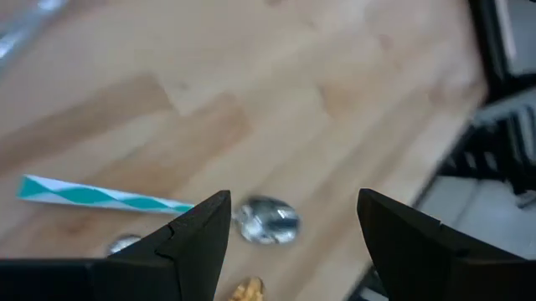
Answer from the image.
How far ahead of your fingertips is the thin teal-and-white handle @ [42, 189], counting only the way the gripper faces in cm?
roughly 4.1 cm
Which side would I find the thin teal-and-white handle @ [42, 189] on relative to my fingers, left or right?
left
